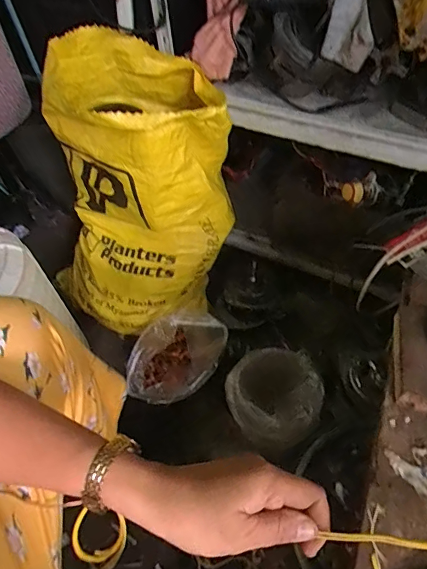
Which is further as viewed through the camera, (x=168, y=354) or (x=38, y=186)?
(x=38, y=186)

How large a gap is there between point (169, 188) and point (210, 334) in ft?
0.881

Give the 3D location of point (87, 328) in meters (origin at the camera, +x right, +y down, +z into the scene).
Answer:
(-0.278, 0.098, 0.962)

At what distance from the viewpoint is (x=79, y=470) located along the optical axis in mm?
302

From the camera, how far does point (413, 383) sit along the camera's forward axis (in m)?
0.497

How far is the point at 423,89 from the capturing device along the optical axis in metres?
0.702

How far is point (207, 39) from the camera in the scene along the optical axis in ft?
2.410

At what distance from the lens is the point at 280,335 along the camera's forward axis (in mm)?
948

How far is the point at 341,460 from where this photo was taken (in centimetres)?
68.6

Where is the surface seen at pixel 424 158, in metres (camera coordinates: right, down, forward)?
(0.333, -0.198, 0.686)

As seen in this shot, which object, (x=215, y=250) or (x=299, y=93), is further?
(x=215, y=250)

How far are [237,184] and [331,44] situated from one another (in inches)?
15.37

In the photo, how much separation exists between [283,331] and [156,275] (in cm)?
31.5

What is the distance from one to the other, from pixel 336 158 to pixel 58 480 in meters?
0.725

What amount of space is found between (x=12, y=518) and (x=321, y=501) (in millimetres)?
288

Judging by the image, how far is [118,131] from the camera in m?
0.576

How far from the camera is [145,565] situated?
28.13 inches

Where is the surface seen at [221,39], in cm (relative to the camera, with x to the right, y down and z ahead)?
(1.4, -41.0, 72.6)

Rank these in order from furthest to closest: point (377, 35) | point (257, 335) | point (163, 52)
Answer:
point (257, 335) > point (163, 52) > point (377, 35)

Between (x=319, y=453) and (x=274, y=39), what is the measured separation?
67.0 cm

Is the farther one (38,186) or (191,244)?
(38,186)

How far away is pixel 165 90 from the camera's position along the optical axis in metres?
0.797

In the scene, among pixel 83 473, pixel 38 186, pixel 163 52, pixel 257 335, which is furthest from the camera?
pixel 38 186
